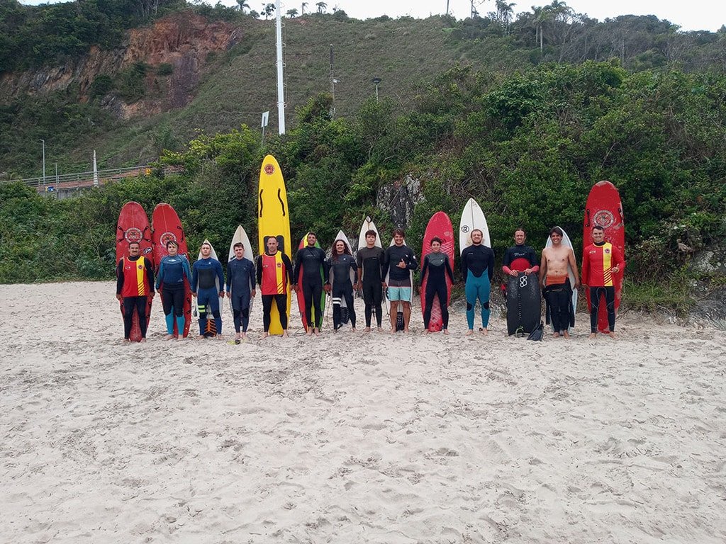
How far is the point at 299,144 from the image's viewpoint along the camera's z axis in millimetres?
15680

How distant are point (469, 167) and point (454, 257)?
6.96ft

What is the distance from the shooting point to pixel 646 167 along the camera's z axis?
378 inches

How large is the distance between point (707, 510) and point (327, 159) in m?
12.3

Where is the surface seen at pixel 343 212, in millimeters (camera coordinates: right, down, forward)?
(-468, -1422, 13492)

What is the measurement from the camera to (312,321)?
7.57 m

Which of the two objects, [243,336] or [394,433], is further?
[243,336]

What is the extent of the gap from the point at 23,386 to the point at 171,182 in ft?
44.3

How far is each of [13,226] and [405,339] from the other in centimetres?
1854

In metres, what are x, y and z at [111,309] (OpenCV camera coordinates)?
(-4.91, 0.74, 10.98)

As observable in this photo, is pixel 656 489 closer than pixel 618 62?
Yes

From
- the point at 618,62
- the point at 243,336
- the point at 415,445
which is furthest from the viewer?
the point at 618,62

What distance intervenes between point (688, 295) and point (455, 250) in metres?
3.85

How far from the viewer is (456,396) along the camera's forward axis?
464 centimetres

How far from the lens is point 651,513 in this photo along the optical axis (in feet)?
9.77

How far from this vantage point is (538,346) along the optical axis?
6.29 m

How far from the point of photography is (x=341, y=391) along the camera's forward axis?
4.83m

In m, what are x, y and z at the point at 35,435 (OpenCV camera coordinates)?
(-2.38, 1.19, 4.08)

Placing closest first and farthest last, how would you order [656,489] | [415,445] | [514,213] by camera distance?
[656,489], [415,445], [514,213]

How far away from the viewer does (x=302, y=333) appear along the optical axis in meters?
7.58

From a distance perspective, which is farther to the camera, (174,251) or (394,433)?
(174,251)

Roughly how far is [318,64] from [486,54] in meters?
12.0

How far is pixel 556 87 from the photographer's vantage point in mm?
12594
